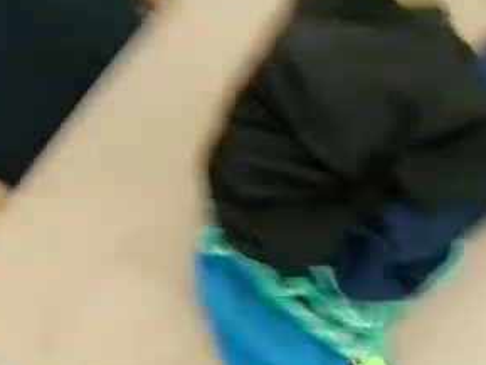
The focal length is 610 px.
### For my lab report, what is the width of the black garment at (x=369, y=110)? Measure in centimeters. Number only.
16.4

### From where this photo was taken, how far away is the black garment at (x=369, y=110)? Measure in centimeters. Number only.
36.7

